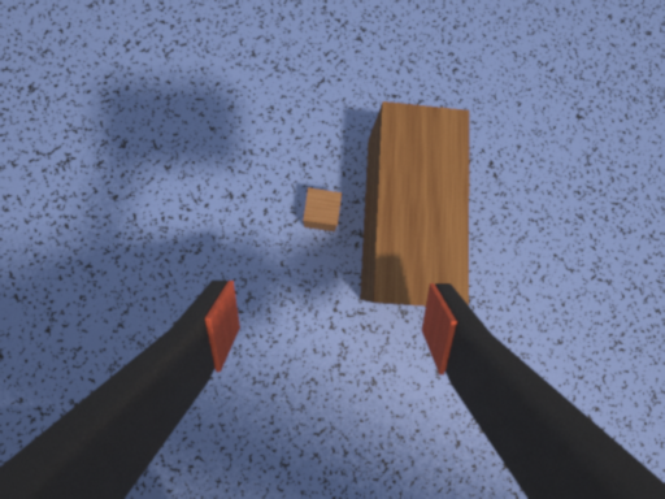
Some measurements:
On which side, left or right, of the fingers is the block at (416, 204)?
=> Pretty sure it's right.
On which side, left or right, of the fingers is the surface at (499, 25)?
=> Pretty sure it's right.
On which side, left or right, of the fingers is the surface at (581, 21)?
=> Pretty sure it's right.
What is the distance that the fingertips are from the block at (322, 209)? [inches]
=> About 2.5 in straight-line.
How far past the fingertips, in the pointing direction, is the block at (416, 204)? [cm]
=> 4.5 cm or so.
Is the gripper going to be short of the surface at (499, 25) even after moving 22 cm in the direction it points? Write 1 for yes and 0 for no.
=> 0
